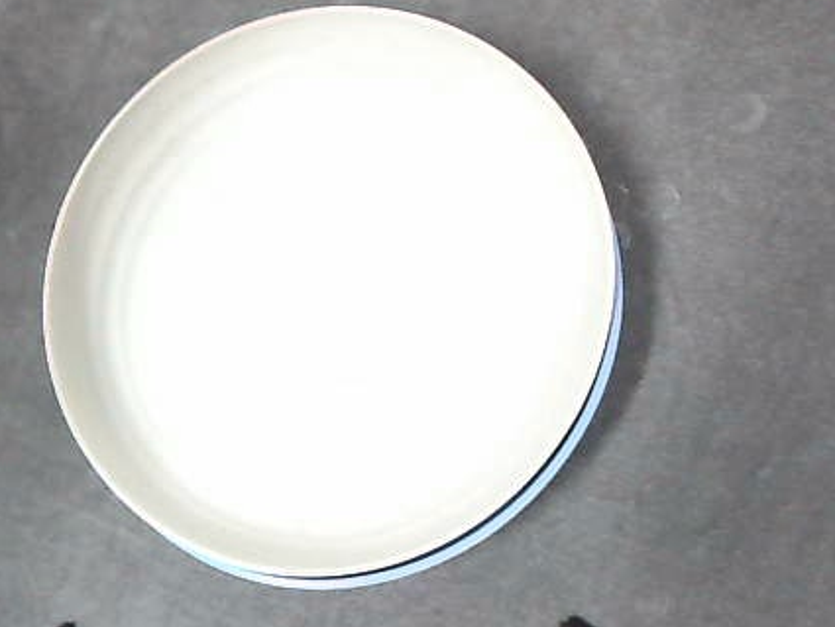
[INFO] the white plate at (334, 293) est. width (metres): 0.205
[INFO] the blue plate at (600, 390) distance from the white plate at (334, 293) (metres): 0.108
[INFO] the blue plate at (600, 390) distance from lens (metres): 0.289
